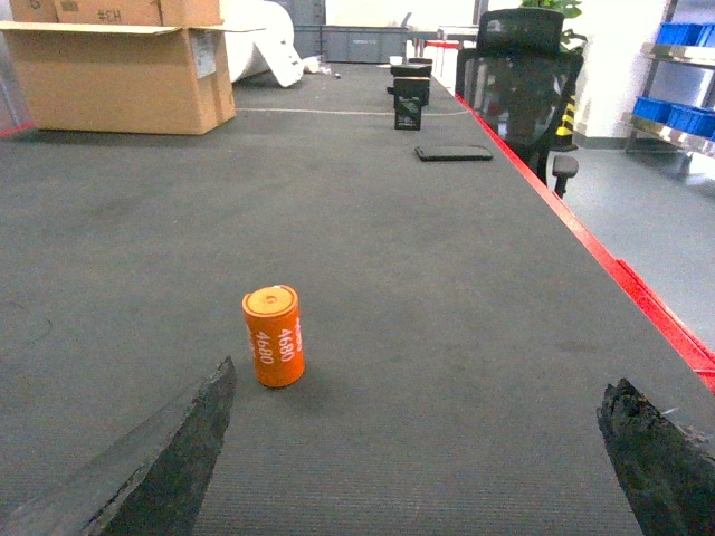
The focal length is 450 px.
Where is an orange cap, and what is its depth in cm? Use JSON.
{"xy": [274, 334], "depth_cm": 36.2}
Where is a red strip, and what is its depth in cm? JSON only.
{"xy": [626, 279], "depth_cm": 58.0}
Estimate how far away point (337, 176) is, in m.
0.907
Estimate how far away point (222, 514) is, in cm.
30.0
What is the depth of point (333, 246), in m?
0.638
